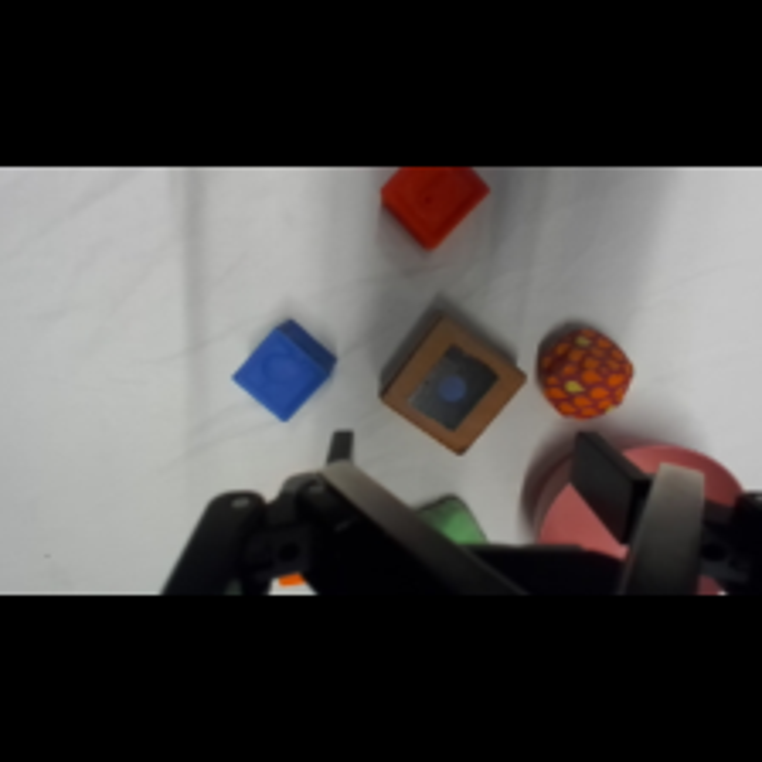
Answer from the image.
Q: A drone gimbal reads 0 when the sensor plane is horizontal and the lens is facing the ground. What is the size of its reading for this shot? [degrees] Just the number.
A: 14
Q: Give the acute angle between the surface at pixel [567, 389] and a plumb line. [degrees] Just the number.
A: 58
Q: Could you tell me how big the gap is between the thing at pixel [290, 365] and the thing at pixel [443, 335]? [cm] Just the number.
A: 4.5
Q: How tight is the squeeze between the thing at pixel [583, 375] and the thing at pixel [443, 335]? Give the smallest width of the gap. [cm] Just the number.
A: 1.8
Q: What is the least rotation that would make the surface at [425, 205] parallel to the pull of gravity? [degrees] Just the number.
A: 85
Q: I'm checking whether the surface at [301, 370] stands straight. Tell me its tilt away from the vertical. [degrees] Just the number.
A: 89
